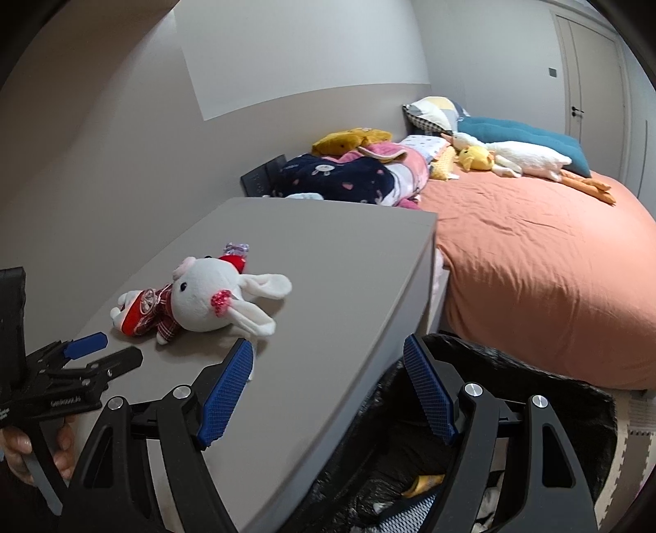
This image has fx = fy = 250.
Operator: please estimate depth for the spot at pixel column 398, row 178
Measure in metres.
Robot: 0.726 metres.
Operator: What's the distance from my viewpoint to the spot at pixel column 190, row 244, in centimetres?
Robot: Roughly 44.9 centimetres from the viewpoint.
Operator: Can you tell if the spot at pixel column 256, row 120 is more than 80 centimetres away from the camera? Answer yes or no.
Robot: No.
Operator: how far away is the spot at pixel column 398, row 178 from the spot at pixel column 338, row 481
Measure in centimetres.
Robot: roughly 77.1 centimetres
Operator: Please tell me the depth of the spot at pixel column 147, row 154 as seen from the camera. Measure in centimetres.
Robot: 37.7 centimetres or so.
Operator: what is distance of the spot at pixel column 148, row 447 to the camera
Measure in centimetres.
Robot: 15.4 centimetres or so.
